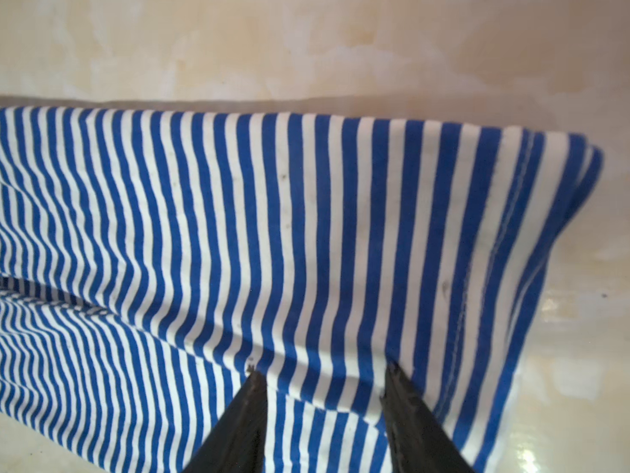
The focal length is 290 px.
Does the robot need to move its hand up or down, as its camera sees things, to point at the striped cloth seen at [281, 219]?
Up
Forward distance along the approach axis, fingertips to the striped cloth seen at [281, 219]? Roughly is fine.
Approximately 0.03 metres
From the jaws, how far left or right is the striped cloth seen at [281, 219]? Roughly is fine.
Left: 0.02 metres
